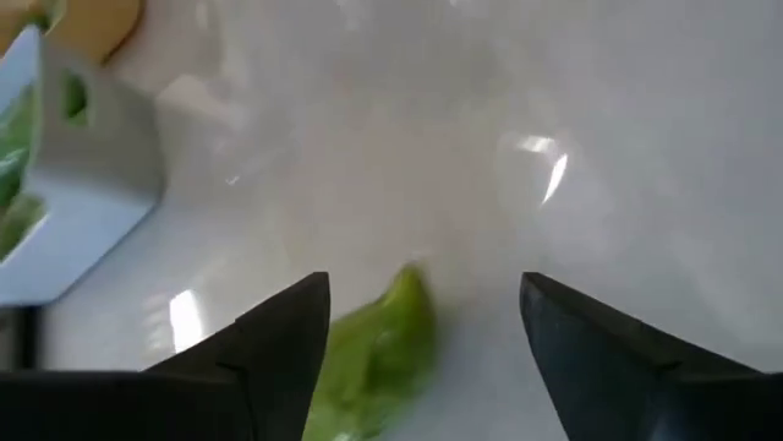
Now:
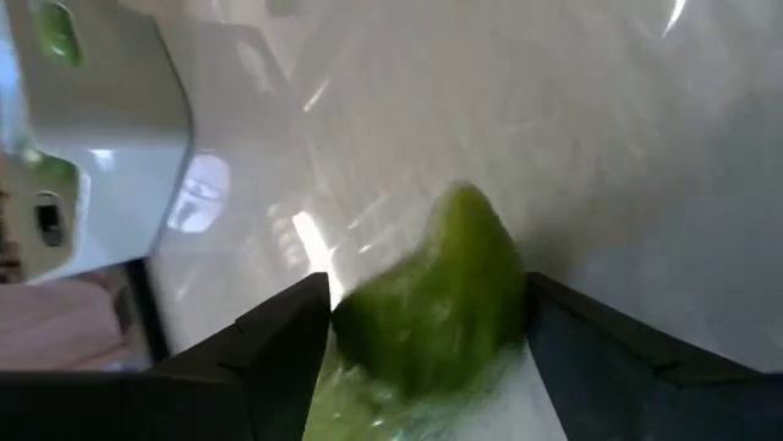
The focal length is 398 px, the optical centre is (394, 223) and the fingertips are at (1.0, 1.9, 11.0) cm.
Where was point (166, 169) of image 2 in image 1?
[124, 224]
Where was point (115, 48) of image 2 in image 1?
[117, 122]
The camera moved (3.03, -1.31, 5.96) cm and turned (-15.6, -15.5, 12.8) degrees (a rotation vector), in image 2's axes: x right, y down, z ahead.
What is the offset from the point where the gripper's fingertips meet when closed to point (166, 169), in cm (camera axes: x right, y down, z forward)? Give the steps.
In image 1: (124, 224)
Lens distortion: small
Without the rotation = (124, 224) rotated by (15.6, 15.5, -12.8) degrees = (251, 163)
Disparity in x = 251 - 166 = 85 px
Pixels from centre = 251 - 394 = -143 px
Depth = (focal length * move right - pixels from centre * move ahead) / disparity = (398 * 3.03 - (-143) * 5.96) / 85 = (1205.94 - (-852.28)) / 85 = 2058.22 / 85 = 24.2 cm
Right of the camera = (x - centre x) * depth / focal length = (166 - 394) * 24.2 / 398 = -13.9 cm
Down from the camera = (y - centre y) * depth / focal length = (169 - 223) * 24.2 / 398 = -3.3 cm
Offset = (right, down, depth) - fingertips = (-13.9, -3.3, 24.2) - (1.0, 1.9, 11.0) = (-14.9, -5.2, 13.2) cm
If I closed now, would that point be between the fingertips? no
